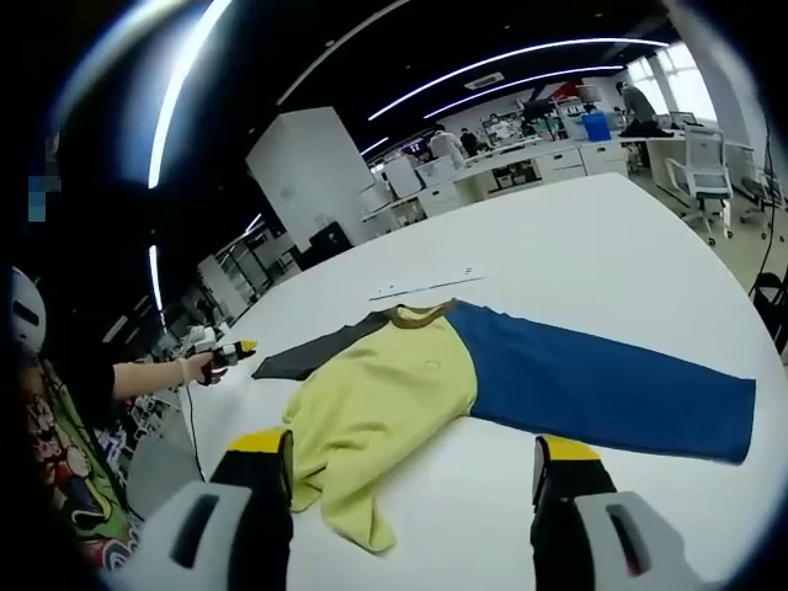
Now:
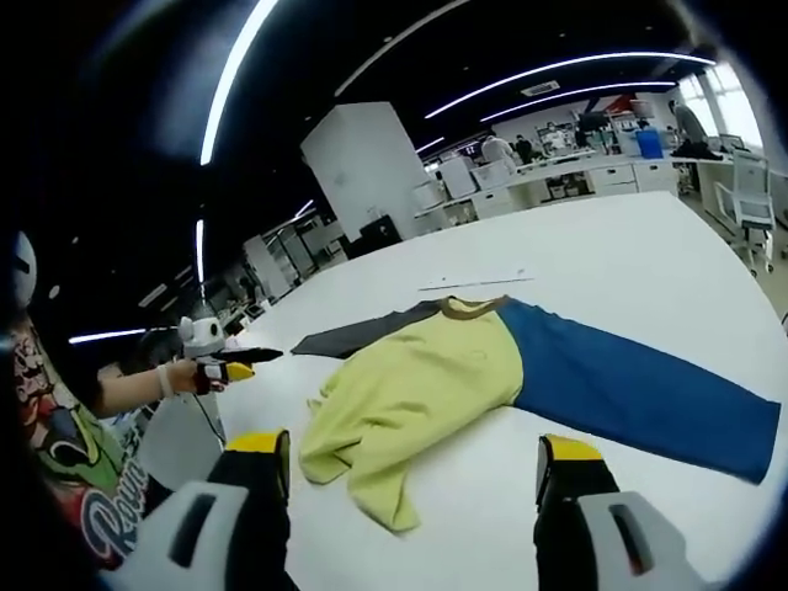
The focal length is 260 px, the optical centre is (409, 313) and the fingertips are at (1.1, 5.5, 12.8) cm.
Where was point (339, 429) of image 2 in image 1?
[305, 455]
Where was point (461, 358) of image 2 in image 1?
[415, 370]
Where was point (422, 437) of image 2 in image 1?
[387, 456]
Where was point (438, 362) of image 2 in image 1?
[393, 376]
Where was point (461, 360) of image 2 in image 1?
[415, 371]
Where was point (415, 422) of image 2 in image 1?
[377, 442]
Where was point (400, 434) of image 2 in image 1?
[364, 455]
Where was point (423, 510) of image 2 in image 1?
[396, 529]
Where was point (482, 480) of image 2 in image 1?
[449, 494]
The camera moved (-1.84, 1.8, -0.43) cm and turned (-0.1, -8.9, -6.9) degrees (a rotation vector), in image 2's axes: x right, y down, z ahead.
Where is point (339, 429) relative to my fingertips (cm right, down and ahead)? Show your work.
Same point in image 1: (305, 455)
Lens distortion: too large to triangulate
Depth ~ 27.9 cm
Right of the camera ~ -8.4 cm
Down from the camera ~ 13.7 cm
From the fingertips = (right, down, depth) - fingertips = (-8.4, 13.7, 27.9) - (1.1, 5.5, 12.8) = (-9.5, 8.2, 15.1) cm
If I closed now, would that point be between the fingertips? no
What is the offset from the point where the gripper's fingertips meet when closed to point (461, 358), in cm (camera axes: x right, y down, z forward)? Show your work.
Same point in image 1: (415, 370)
Lens distortion: small
With the camera's turn undone = (415, 370) rotated by (0.1, 8.9, 6.9) degrees = (449, 373)
Shift in y = 373 - 358 = 15 px
Pixels from centre = 373 - 313 = 60 px
Depth = (focal length * move down - pixels from centre * move ahead) / shift = (260 * 1.8 - 60 * (-0.43)) / 15 = (468 - (-25.8)) / 15 = 493.8 / 15 = 32.9 cm
Right of the camera ~ 6.7 cm
Down from the camera ~ 5.8 cm
From the fingertips = (right, down, depth) - fingertips = (6.7, 5.8, 32.9) - (1.1, 5.5, 12.8) = (5.6, 0.3, 20.1) cm
If I closed now, would that point be between the fingertips? no
